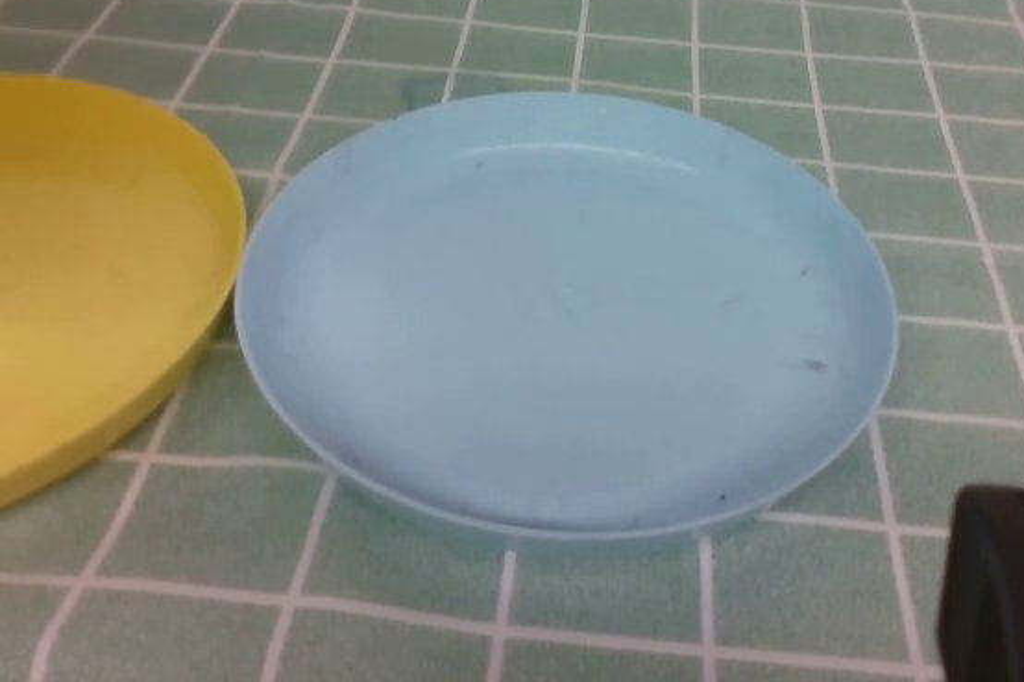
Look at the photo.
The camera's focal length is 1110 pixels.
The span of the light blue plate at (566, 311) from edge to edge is 190 millimetres.
